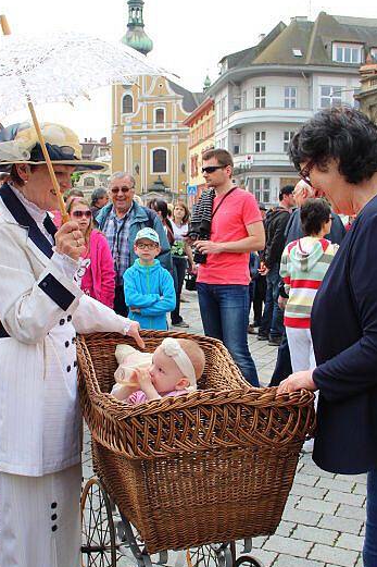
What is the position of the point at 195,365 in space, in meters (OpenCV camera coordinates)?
(0.03, 0.34, 3.19)

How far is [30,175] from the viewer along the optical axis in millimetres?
3110

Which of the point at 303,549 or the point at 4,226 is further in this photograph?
the point at 303,549

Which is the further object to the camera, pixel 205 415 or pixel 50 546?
pixel 50 546

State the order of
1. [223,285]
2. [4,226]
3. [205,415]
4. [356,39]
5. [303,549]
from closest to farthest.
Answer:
1. [205,415]
2. [4,226]
3. [303,549]
4. [223,285]
5. [356,39]

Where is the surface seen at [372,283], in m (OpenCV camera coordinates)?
(0.55, 0.00, 2.33)

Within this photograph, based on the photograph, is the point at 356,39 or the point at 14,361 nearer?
the point at 14,361

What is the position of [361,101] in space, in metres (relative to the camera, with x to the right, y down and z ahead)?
(11.94, -12.50, 54.50)

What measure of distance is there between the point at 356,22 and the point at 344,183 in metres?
69.2

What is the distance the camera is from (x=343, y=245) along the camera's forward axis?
248 cm

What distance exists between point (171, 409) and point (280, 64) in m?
58.4

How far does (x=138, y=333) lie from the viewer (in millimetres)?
3714

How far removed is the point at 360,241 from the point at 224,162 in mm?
4352

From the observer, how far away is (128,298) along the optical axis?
6341 millimetres

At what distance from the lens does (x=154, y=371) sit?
313 cm

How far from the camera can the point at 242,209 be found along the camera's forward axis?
6.54 meters

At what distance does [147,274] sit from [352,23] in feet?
214

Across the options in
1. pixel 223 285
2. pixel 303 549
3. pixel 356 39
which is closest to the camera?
pixel 303 549

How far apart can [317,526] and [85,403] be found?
2.06m

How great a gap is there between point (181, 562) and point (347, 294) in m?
1.35

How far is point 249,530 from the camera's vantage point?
2733 mm

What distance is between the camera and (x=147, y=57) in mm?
3456

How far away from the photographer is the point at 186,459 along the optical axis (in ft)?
8.33
